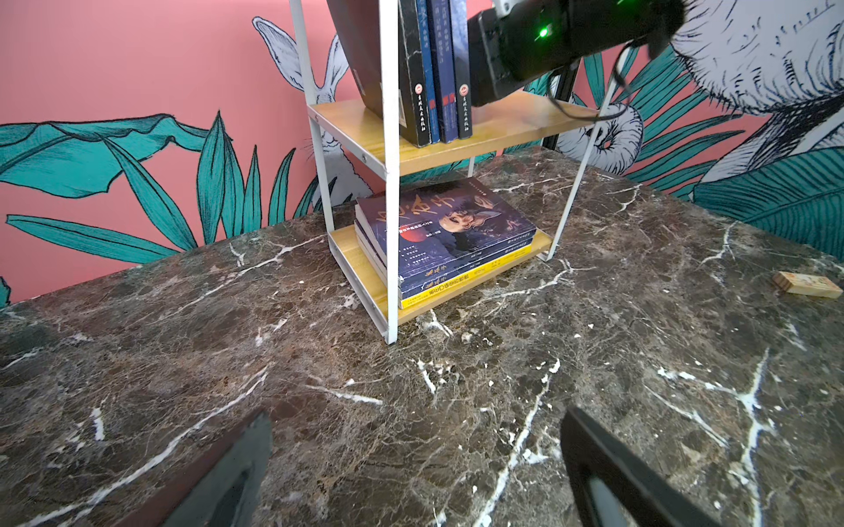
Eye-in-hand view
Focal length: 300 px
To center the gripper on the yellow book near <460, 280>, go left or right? Right.
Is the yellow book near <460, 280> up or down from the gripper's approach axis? Down.
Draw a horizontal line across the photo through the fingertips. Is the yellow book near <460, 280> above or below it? Above.
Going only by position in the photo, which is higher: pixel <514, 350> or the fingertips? Pixel <514, 350>.
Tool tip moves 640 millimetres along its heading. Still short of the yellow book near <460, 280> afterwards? No.
